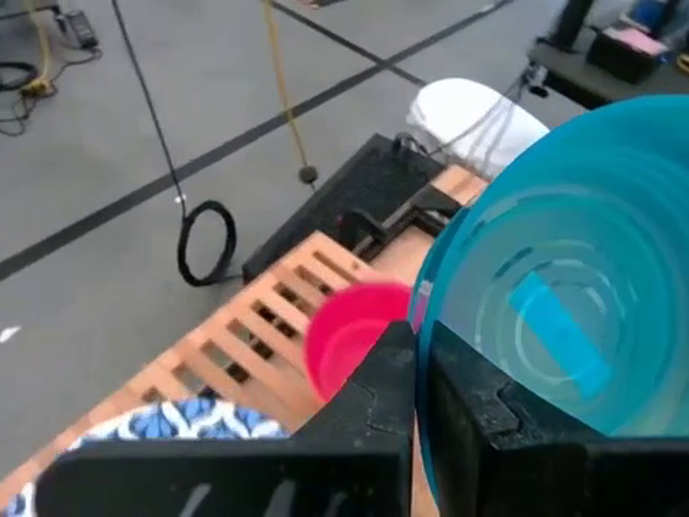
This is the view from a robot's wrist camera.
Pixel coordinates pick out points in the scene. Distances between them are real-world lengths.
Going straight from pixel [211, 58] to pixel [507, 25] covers 7 ft.
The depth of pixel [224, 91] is 8 ft.
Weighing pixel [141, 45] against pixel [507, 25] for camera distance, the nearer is pixel [141, 45].
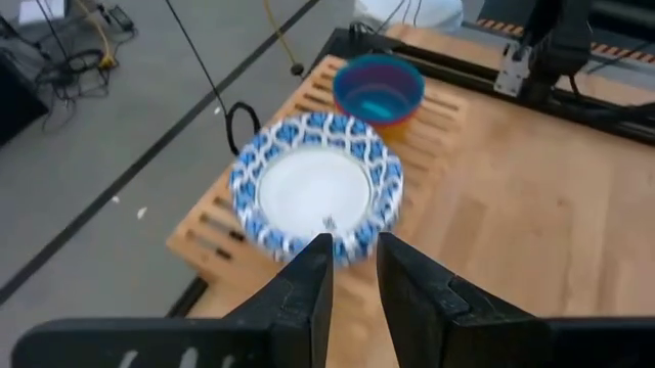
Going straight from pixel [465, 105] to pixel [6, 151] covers 8 ft.
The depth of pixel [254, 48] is 7 ft.
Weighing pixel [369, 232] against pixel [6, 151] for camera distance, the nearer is pixel [369, 232].
